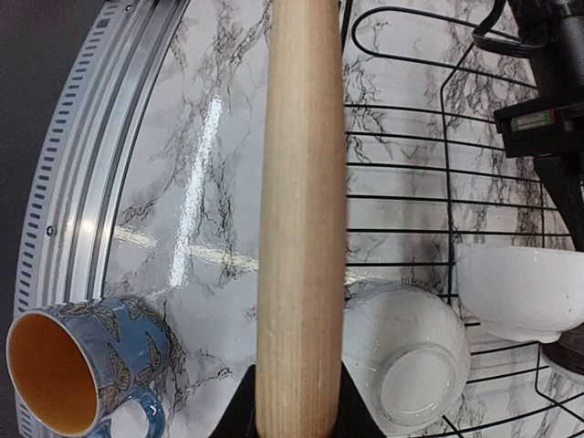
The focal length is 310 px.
- To hold on to the grey butterfly mug with a single half-width crop, which side should I cut away, right or left?
= right
- Rotate the picture 90 degrees anticlockwise: which edge, bottom or top, is the grey butterfly mug now closer to?
= bottom
